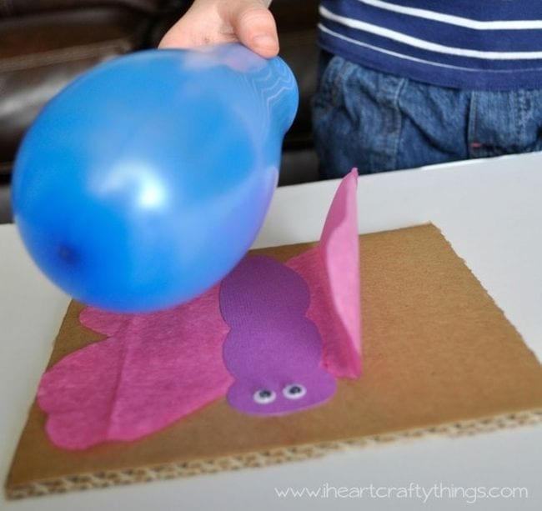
Which is the more faraway one, the spot at pixel (510, 362) or the blue balloon at (153, 174)?
[A] the spot at pixel (510, 362) [B] the blue balloon at (153, 174)
A
What is the Euclidean distance between the upright pink wing at (336, 283) and the blue balloon at (153, 174)?
[A] 21.3 cm [B] 13.7 cm [C] 33.1 cm [D] 8.8 cm
B
Can you see whether the spot at pixel (459, 434) or the spot at pixel (462, 237) is farther from the camera?
[A] the spot at pixel (462, 237) [B] the spot at pixel (459, 434)
A
How far away does the upright pink wing at (336, 283) sit from the point where this was shot?
[A] 61.7 cm [B] 39.0 cm
A
does the camera sit more than 100 cm from the butterfly craft at (220, 345)
[A] No [B] Yes
A
